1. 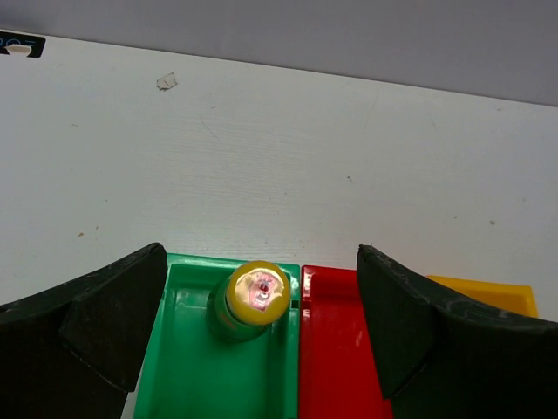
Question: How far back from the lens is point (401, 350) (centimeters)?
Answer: 9

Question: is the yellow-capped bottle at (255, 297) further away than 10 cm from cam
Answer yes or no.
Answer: Yes.

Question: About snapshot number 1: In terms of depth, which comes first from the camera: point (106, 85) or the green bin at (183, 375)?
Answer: green bin at (183, 375)

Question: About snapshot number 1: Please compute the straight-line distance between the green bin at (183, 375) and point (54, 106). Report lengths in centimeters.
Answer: 34

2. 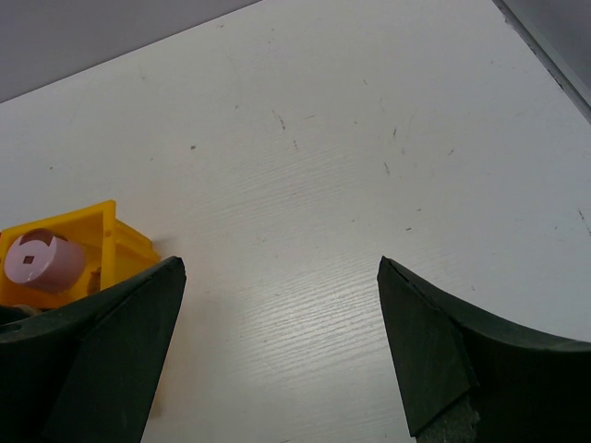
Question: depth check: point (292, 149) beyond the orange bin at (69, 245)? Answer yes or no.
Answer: Yes.

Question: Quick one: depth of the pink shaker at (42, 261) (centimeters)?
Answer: 28

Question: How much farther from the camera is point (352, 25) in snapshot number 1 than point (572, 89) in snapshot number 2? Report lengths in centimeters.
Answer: 7

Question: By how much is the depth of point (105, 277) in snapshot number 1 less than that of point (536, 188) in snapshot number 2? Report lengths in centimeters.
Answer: 22

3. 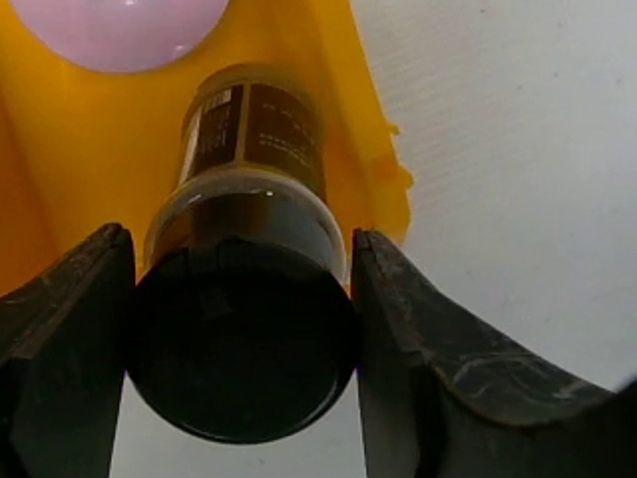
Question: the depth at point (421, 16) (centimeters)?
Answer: 27

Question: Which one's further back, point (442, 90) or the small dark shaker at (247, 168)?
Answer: point (442, 90)

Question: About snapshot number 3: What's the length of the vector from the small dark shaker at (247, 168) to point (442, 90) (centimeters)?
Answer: 14

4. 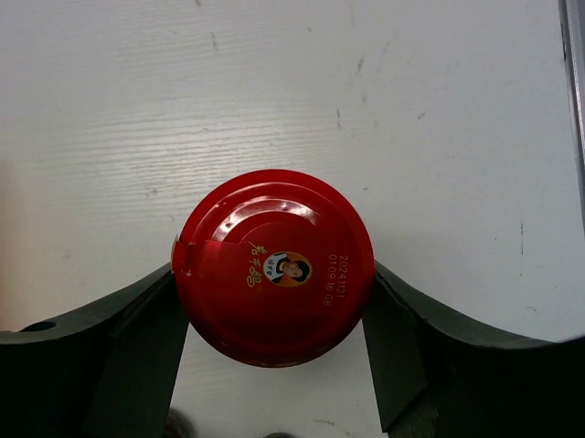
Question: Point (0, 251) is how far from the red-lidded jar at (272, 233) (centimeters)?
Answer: 24

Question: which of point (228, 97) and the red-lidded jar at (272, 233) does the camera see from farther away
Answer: point (228, 97)

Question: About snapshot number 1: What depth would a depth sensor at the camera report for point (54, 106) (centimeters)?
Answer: 40

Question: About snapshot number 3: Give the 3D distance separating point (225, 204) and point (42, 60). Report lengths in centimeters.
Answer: 15

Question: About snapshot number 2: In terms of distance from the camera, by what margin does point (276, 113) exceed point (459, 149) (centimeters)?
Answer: 7

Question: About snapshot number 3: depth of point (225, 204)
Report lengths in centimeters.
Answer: 14

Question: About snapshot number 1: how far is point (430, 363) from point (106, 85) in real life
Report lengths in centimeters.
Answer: 46

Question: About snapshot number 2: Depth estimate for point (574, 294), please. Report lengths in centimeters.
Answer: 28

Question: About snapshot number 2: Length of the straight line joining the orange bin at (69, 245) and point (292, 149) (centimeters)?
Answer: 23

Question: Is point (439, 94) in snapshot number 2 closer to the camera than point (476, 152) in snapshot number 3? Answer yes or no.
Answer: No.

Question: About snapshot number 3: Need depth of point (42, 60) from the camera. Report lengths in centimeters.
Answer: 25

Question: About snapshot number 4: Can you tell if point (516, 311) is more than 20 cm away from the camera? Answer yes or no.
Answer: Yes.

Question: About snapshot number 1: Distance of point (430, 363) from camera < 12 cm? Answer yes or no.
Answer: Yes.

